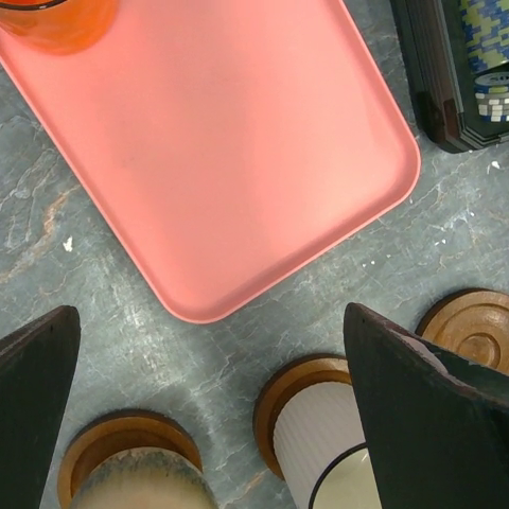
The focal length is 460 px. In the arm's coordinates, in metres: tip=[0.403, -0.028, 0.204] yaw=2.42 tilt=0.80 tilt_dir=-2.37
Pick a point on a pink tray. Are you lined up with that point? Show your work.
Pink tray: at (214, 138)
Going straight down, the gripper lands at: (189, 259)
Error right in the picture ≈ 0.018 m
Error up in the picture ≈ 0.087 m
Picture right, in the arm's axes = (cos(yaw), sin(yaw)) = (cos(2.42), sin(2.42)) = (-0.751, 0.661)
Picture up, in the arm's axes = (-sin(yaw), cos(yaw)) = (-0.661, -0.751)
Move = error right × picture right + error up × picture up = 0.018 × (-0.751, 0.661) + 0.087 × (-0.661, -0.751) = (-0.071, -0.053) m
Target = tip + move = (0.403, -0.028) + (-0.071, -0.053) = (0.332, -0.081) m
Length of the move = √((-0.071)² + (-0.053)²) = 0.089 m
Lined up (within 0.02 m)? 0.089 ≥ 0.02, so no
